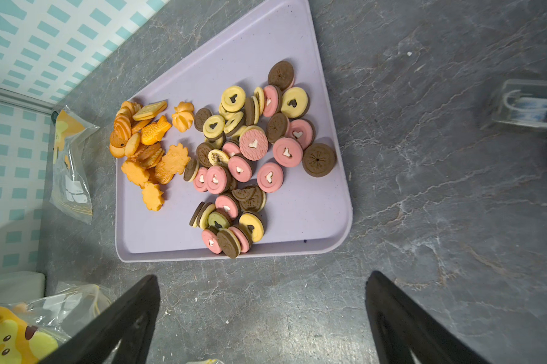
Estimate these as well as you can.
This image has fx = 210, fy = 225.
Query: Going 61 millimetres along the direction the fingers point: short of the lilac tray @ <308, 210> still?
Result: yes
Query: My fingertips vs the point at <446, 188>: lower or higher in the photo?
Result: The fingertips are lower in the photo.
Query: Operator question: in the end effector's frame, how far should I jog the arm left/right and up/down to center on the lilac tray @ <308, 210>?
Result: The gripper should go 47 millimetres right and 35 millimetres down.
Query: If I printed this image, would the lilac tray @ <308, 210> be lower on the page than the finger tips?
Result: No.
